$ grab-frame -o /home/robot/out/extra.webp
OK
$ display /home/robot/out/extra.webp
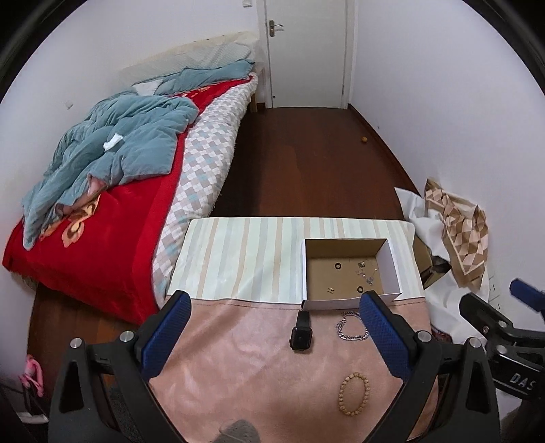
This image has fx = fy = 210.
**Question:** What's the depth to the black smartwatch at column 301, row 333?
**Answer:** 30.8 cm

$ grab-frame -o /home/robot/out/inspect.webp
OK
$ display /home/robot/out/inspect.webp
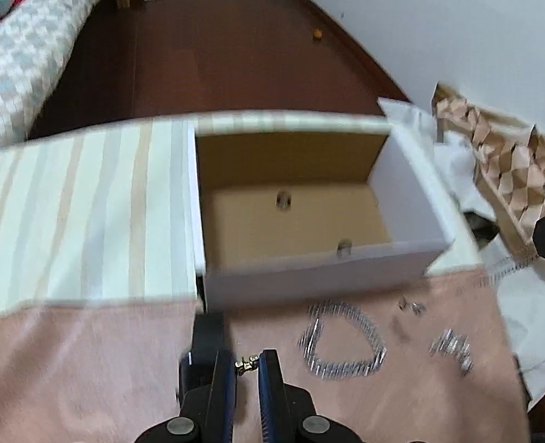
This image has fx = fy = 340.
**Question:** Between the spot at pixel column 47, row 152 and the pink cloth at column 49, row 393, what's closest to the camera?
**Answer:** the pink cloth at column 49, row 393

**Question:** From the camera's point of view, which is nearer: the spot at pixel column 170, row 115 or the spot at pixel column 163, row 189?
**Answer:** the spot at pixel column 163, row 189

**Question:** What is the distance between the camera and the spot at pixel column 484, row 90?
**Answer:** 79.6 cm

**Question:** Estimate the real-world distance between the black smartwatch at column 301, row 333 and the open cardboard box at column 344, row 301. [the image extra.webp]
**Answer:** 8.8 cm

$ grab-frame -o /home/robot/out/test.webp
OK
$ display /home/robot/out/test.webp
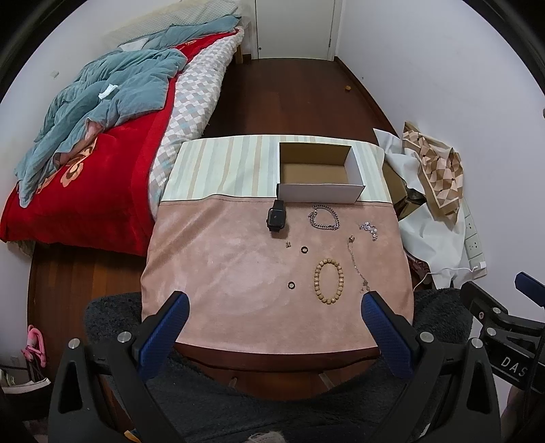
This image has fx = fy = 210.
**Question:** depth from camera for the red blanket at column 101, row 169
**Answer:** 43.8 cm

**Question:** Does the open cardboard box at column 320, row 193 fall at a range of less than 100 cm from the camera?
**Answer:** yes

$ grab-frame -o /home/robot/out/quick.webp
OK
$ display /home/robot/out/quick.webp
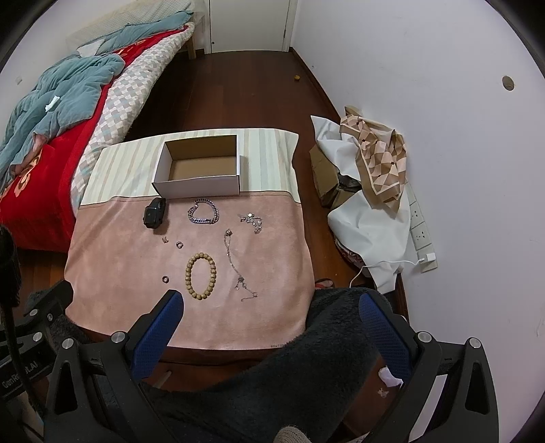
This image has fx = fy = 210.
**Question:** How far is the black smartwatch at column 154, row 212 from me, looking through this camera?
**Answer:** 36.9 cm

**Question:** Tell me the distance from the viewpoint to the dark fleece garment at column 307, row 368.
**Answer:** 25.2 cm

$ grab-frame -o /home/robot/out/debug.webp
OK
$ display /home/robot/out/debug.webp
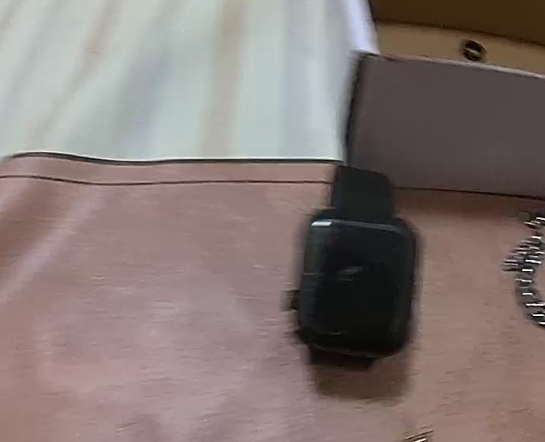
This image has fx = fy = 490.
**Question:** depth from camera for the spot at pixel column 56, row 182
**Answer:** 19.3 cm

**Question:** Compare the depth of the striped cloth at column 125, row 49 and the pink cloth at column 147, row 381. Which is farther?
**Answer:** the striped cloth

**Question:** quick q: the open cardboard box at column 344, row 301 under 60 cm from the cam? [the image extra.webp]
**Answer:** yes

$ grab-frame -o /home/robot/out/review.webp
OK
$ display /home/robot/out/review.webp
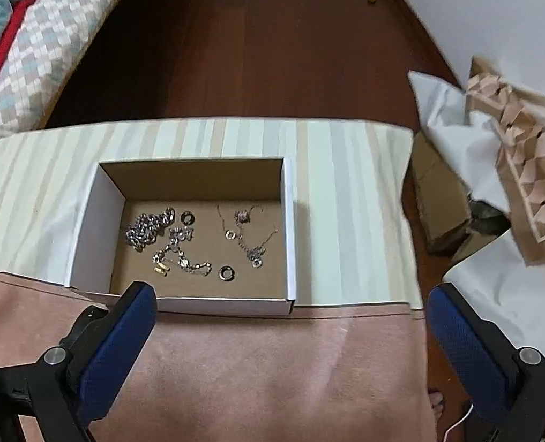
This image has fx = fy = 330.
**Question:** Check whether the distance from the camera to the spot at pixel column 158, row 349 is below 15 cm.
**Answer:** no

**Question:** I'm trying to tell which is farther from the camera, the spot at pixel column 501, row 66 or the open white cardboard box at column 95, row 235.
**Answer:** the spot at pixel column 501, row 66

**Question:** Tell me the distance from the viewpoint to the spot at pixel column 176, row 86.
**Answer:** 102.2 cm

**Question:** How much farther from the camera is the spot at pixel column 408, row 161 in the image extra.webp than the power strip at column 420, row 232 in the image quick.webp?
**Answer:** 47.5 cm

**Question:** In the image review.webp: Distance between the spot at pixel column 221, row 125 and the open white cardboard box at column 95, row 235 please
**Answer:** 19.4 cm

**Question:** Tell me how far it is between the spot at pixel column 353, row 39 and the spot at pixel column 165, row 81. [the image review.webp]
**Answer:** 74.4 cm

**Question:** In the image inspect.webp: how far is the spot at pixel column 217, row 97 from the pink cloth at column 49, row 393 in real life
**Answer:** 109.2 cm

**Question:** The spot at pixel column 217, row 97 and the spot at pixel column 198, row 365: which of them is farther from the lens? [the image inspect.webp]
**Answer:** the spot at pixel column 217, row 97

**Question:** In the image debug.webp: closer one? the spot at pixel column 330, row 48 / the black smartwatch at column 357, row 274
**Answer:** the black smartwatch at column 357, row 274

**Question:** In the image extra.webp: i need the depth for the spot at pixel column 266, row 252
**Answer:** 45.4 cm

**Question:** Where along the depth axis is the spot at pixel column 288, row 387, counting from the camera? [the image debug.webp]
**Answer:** 15.4 cm

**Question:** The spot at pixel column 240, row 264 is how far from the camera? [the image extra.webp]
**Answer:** 44.3 cm

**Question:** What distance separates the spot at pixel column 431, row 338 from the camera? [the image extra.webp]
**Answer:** 6.0 cm

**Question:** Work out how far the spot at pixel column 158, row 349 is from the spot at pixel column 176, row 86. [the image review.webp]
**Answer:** 96.8 cm

